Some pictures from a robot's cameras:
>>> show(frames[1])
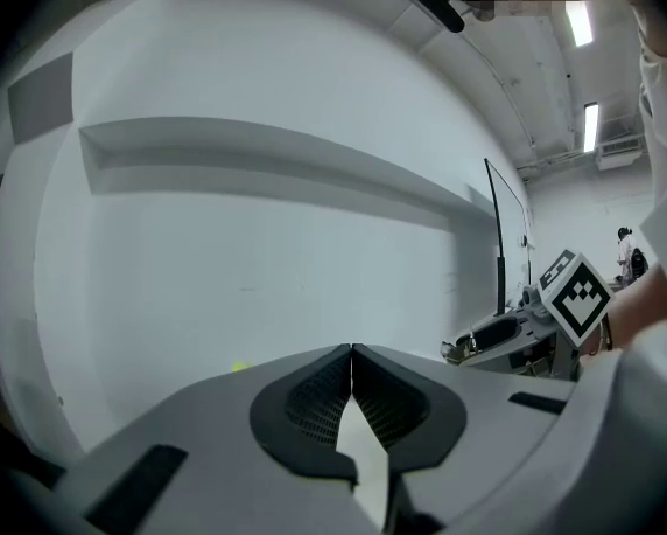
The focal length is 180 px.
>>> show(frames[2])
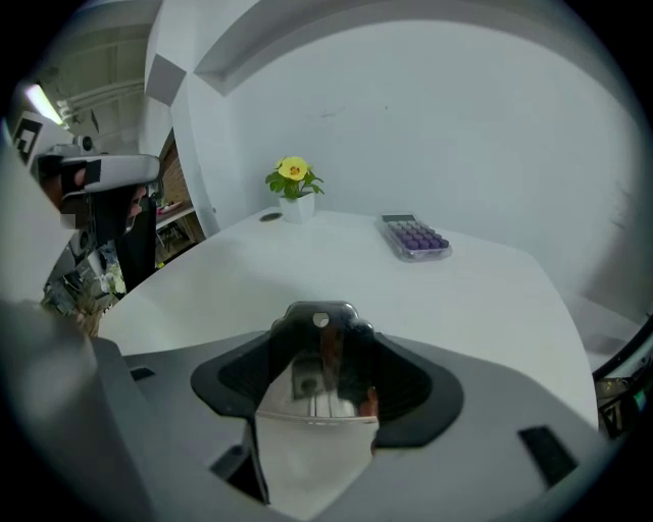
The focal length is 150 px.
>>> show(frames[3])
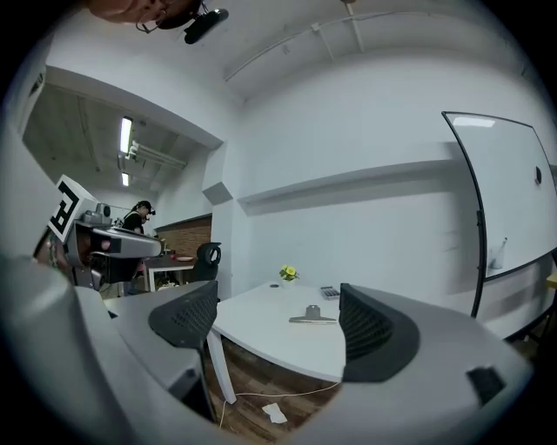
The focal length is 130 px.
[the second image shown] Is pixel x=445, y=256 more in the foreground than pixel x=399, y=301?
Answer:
No
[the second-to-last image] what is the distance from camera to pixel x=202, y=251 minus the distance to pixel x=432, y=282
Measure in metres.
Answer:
Just about 0.116 m.
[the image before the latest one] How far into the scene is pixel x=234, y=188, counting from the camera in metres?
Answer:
Looks like 0.718 m.
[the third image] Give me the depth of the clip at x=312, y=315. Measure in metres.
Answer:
Looks like 0.436 m.
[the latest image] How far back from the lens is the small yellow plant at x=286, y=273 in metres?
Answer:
0.770 m or so.
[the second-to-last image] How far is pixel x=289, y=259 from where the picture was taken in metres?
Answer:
Looks like 0.256 m.
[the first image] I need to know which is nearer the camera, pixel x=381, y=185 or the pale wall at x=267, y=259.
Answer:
The pale wall at x=267, y=259 is nearer.
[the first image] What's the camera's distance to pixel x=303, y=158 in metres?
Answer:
About 0.538 m from the camera.
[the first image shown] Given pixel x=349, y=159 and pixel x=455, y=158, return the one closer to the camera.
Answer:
The nearer one is pixel x=349, y=159.
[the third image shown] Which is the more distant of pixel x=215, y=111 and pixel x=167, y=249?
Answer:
Pixel x=167, y=249 is the more distant one.
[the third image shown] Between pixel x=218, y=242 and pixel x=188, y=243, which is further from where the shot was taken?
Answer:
Pixel x=188, y=243 is deeper.
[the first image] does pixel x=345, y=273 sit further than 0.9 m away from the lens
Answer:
No
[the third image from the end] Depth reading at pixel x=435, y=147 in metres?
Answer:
Somewhere near 0.701 m.
